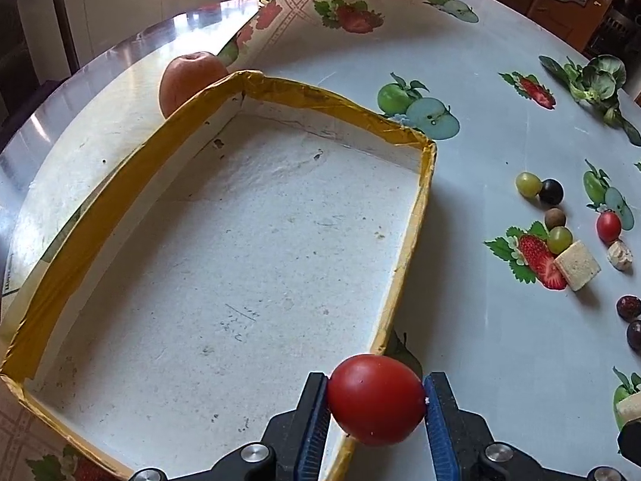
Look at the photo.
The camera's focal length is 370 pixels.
Question: If a depth image from this camera shows near things brighter, would the red tomato at (x=376, y=400) appear darker than the small tomato at (x=608, y=227)?
Answer: no

Question: Applying a synthetic depth-of-field filter focused right near the lens, which would lose more detail, the small tomato at (x=608, y=227) or the red tomato at (x=376, y=400)?
Answer: the small tomato

Question: If objects are stored in an array ordered by image column, with index 0 at the left, which gets index 0: the red date at (x=629, y=308) or the green grape at (x=527, y=183)?
Answer: the green grape

Question: Explaining to a person looking back at the camera: is the red tomato at (x=376, y=400) on their left or right relative to the red date at (x=629, y=308)?
Answer: right

Question: Sliding a ruler held flat across the picture from its bottom edge upward, which of the red date at (x=629, y=308) or the small tomato at (x=608, y=227) does the ruler reach first?
Answer: the red date

Question: Looking at this photo's reflection in a mirror, which side of the picture is the apple at (x=189, y=75) on, right or left?
Answer: right

